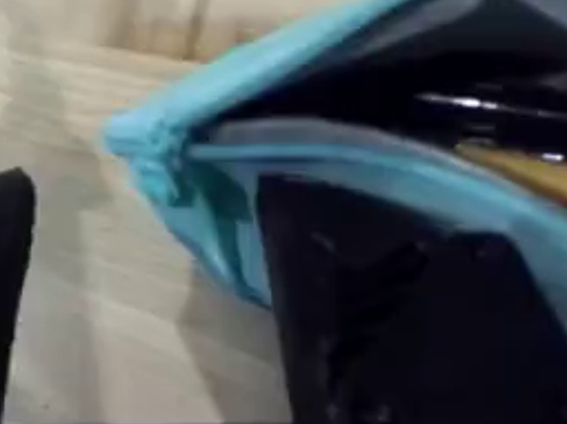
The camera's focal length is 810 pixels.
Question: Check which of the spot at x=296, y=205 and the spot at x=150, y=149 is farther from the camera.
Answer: The spot at x=150, y=149, by depth.

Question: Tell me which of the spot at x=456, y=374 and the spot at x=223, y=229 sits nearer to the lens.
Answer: The closer one is the spot at x=456, y=374.

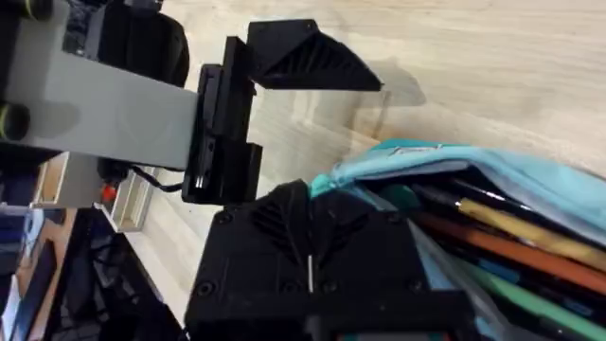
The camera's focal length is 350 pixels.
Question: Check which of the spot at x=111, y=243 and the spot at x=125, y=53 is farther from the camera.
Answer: The spot at x=111, y=243, by depth.

